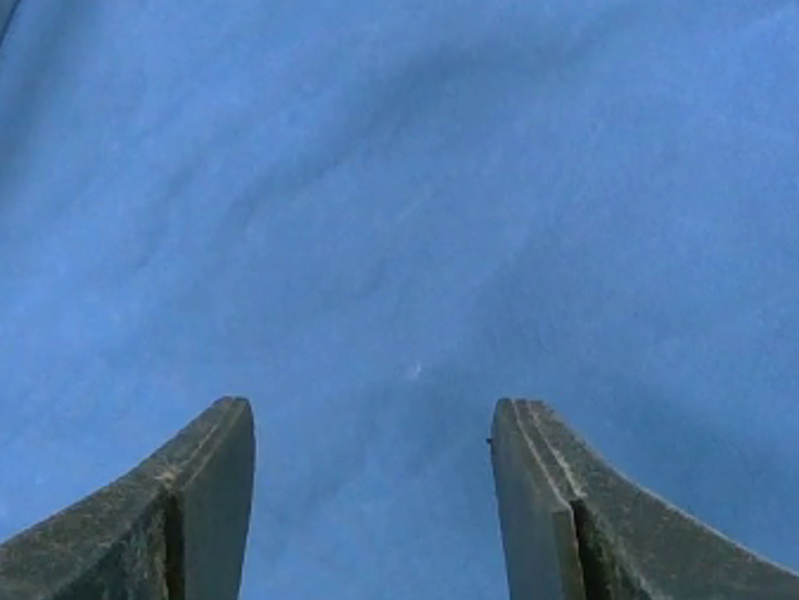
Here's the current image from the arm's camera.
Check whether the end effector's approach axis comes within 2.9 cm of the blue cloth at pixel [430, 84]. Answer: Yes.
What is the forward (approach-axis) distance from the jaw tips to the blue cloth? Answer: Around 9.1 cm.
